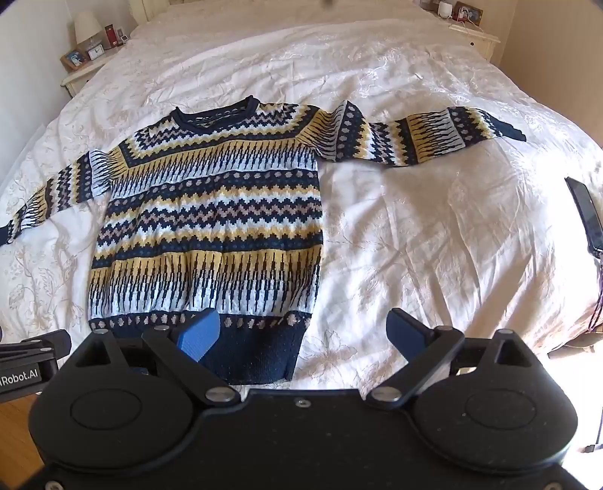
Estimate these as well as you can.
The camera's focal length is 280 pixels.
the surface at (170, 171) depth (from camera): 464 mm
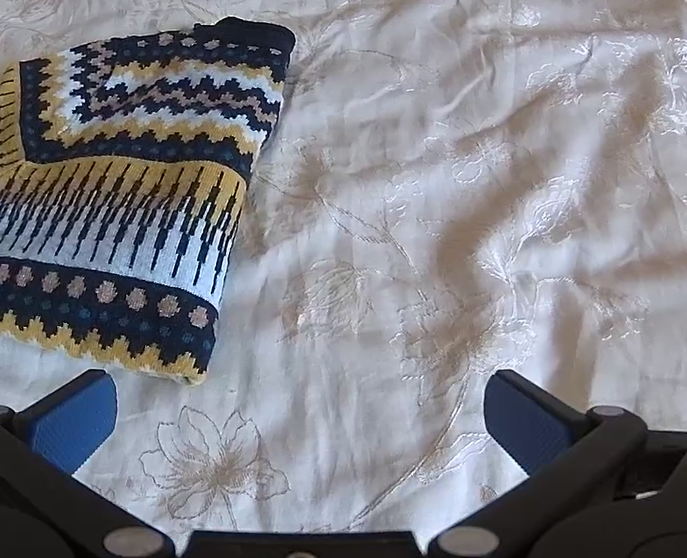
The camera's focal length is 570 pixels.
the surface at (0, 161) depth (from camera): 344 mm
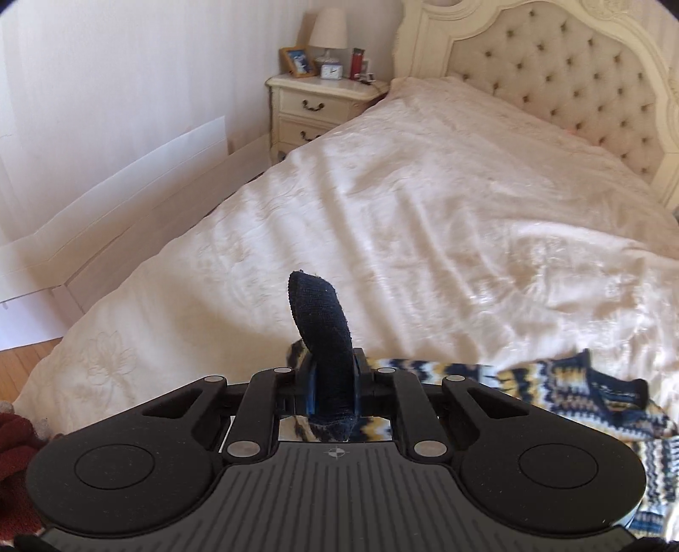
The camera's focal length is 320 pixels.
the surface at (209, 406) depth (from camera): 77 mm
